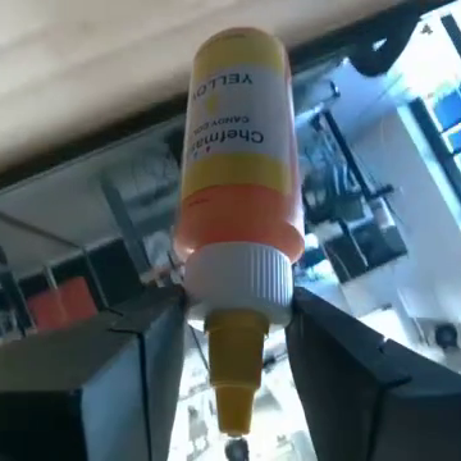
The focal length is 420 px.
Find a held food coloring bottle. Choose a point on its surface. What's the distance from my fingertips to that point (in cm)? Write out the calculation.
Where the fingertips would meet: at (240, 302), depth ≈ 10.9 cm
Held food coloring bottle: at (238, 167), depth ≈ 10.7 cm
Ahead = object depth − fingertip depth = 10.7 − 10.9 = -0.2 cm
Right of the fingertips ≈ -0.1 cm
Down from the fingertips ≈ -3.5 cm
Total distance = √(ahead² + right² + down²) = √((-0.2)² + (-0.1)² + (-3.5)²) = 3.5 cm
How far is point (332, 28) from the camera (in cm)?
37.2
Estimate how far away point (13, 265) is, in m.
3.32
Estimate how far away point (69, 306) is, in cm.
356.7
